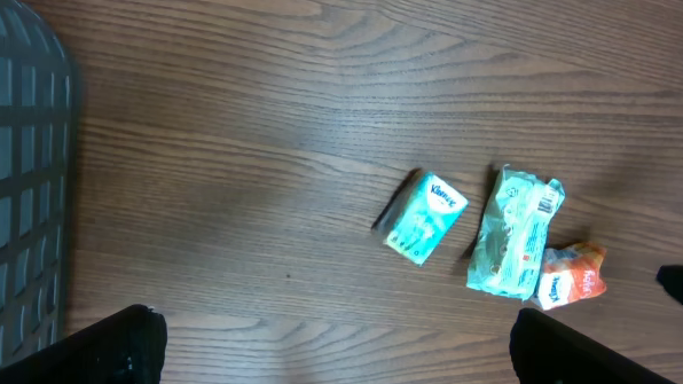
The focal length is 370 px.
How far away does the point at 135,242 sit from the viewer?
314mm

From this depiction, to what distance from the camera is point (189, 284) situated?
330 millimetres

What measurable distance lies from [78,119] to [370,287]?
28.8 centimetres

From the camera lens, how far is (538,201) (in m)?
0.349

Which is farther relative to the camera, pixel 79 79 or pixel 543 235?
pixel 543 235

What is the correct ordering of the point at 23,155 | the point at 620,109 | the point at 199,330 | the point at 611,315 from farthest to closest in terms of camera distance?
the point at 611,315 > the point at 620,109 > the point at 199,330 > the point at 23,155

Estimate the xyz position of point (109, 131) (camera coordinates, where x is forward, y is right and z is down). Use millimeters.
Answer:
(295, -187, -49)

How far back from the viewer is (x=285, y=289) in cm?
34.7

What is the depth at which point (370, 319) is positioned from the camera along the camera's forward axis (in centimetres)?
36.8

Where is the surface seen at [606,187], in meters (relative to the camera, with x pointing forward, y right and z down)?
(0.391, 0.278, -0.005)

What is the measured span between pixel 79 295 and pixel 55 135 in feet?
0.489

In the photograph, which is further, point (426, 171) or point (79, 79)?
point (426, 171)

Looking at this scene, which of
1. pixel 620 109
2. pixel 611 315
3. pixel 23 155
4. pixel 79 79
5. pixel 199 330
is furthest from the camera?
pixel 611 315

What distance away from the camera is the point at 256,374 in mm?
358

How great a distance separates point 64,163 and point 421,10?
0.310 meters

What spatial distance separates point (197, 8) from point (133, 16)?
0.049m

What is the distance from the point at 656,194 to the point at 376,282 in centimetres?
32.1

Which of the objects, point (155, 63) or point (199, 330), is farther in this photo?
point (199, 330)

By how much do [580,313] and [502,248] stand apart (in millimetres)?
160

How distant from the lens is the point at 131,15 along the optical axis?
11.13 inches

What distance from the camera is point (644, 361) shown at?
17.52 inches

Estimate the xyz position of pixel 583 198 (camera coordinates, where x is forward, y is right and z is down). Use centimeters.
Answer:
(38.8, 25.2, 0.7)

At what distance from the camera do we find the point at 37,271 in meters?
0.234
